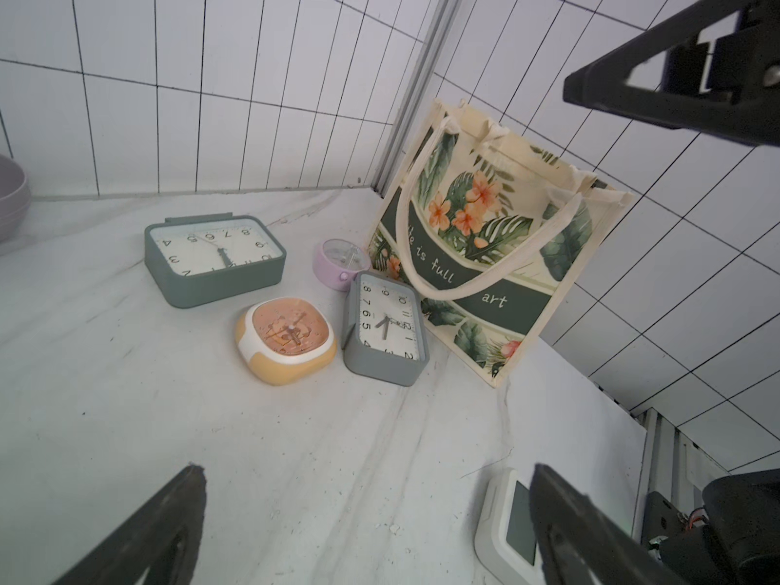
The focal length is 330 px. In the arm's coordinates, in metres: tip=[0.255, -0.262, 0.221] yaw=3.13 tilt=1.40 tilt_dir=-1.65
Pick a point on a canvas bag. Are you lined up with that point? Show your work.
Canvas bag: pixel (500, 226)
Going straight down, the gripper lands: below the picture
Offset right in the picture ≈ 0.180 m
Offset up in the picture ≈ 0.304 m
Picture right, in the arm's axes = (cos(yaw), sin(yaw)) = (cos(3.13), sin(3.13)) = (-1.000, 0.012)
Picture up, in the arm's axes = (-sin(yaw), cos(yaw)) = (-0.012, -1.000)
Move = offset right × picture right + offset up × picture up = 0.180 × (-1.000, 0.012) + 0.304 × (-0.012, -1.000) = (-0.184, -0.302) m
New position = tip + move = (0.255, -0.262) + (-0.184, -0.302) = (0.071, -0.564) m
Length of the move = √((-0.184)² + (-0.302)²) = 0.354 m
Lined up (within 0.02 m)? 0.354 ≥ 0.02, so no
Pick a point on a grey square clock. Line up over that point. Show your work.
Grey square clock: pixel (383, 320)
Going straight down, the gripper lands: below the picture
Offset right in the picture ≈ 0.094 m
Offset up in the picture ≈ 0.268 m
Picture right, in the arm's axes = (cos(yaw), sin(yaw)) = (cos(3.13), sin(3.13)) = (-1.000, 0.012)
Picture up, in the arm's axes = (-sin(yaw), cos(yaw)) = (-0.012, -1.000)
Move = offset right × picture right + offset up × picture up = 0.094 × (-1.000, 0.012) + 0.268 × (-0.012, -1.000) = (-0.097, -0.267) m
New position = tip + move = (0.255, -0.262) + (-0.097, -0.267) = (0.158, -0.529) m
Length of the move = √((-0.097)² + (-0.267)²) = 0.284 m
Already lined up (within 0.02 m)? 0.284 ≥ 0.02, so no
